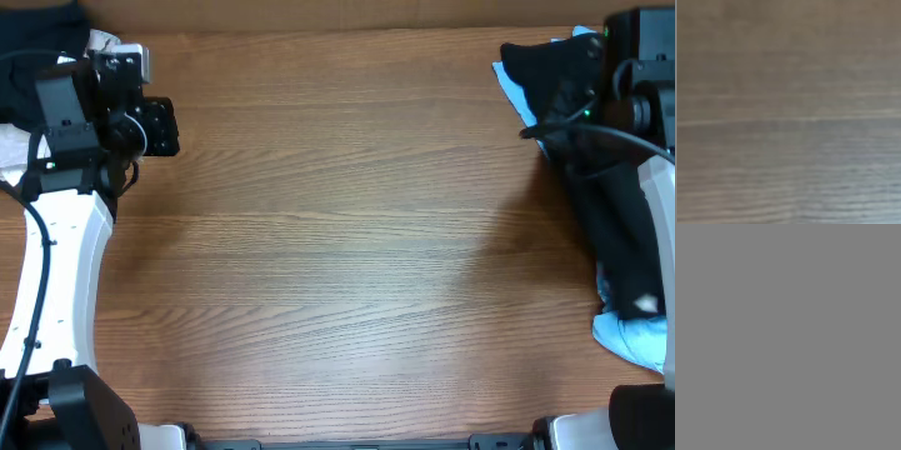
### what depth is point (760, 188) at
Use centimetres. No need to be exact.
34 cm

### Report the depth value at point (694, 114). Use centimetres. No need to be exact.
36 cm

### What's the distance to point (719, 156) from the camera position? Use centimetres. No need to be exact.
35 cm

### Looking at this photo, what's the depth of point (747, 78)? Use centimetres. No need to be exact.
37 cm

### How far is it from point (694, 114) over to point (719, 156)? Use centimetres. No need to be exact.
4 cm

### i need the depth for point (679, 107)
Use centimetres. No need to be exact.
36 cm

